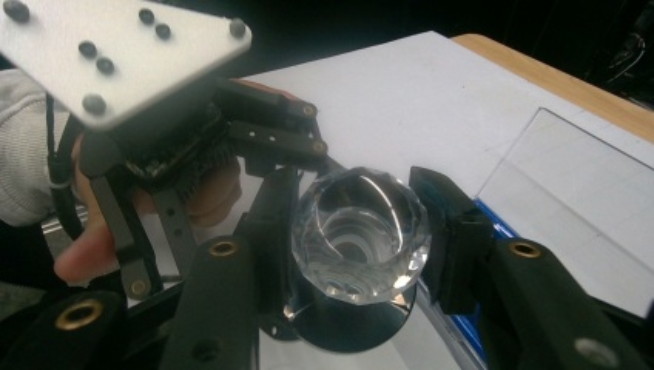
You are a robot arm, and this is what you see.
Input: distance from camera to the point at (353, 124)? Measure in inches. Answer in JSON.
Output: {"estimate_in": 15.0}
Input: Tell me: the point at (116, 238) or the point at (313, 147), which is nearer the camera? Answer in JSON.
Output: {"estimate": "point at (116, 238)"}
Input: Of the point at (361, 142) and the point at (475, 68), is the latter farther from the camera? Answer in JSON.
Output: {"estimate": true}
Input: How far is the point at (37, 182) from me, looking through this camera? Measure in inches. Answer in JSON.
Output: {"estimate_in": 8.2}
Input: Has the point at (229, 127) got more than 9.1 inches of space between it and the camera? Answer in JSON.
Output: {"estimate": false}
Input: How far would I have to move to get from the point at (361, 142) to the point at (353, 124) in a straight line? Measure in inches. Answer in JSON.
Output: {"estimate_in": 1.4}
